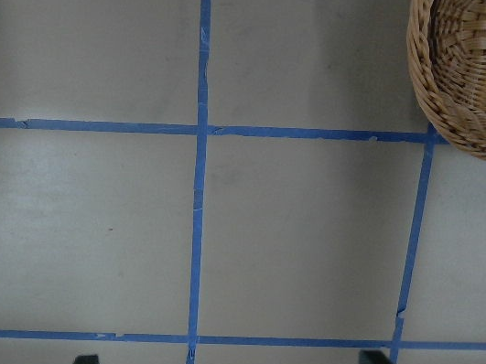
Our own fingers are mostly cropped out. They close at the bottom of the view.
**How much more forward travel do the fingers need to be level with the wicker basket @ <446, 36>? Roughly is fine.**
26 centimetres

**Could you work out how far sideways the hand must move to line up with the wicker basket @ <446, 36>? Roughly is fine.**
right: 22 centimetres

